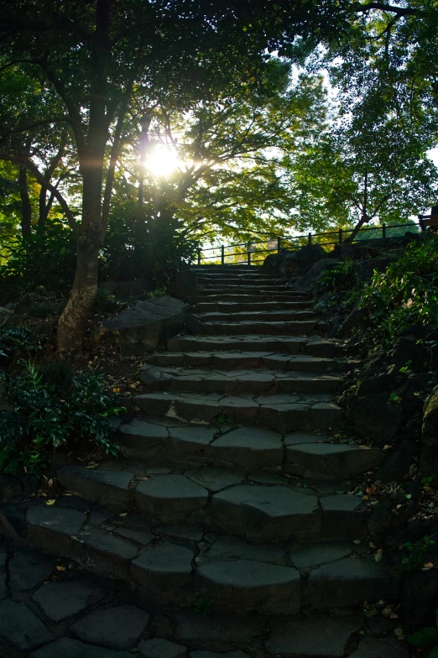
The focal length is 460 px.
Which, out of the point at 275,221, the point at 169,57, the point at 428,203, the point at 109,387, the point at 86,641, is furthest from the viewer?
the point at 275,221

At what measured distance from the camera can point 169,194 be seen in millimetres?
15680

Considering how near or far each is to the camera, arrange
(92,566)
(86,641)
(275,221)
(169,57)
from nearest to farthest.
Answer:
(86,641)
(92,566)
(169,57)
(275,221)

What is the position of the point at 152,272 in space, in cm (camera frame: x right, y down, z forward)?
(-114, -97, 793)

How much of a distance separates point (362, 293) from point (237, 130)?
13082 mm

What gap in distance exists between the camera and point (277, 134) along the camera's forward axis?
1741cm

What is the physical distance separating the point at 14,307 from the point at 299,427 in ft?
15.4

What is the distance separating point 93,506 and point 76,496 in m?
0.23

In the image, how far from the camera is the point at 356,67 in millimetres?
11391

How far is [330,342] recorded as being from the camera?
6168 mm

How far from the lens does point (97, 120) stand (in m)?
6.00

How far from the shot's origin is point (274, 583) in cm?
282

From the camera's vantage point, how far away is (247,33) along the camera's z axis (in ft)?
20.6

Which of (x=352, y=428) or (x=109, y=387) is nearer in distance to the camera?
(x=352, y=428)

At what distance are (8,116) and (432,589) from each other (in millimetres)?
12466

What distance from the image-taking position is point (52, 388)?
14.2ft

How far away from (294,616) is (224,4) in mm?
6237

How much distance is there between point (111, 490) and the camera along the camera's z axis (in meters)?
3.70

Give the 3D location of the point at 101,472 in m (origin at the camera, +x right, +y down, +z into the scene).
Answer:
(-1.00, 1.21, 3.92)

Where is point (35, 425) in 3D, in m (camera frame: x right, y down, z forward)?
(-1.57, 0.83, 3.96)

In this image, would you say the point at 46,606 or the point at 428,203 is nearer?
the point at 46,606

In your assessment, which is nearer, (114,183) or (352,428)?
(352,428)

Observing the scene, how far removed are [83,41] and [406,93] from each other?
351 inches
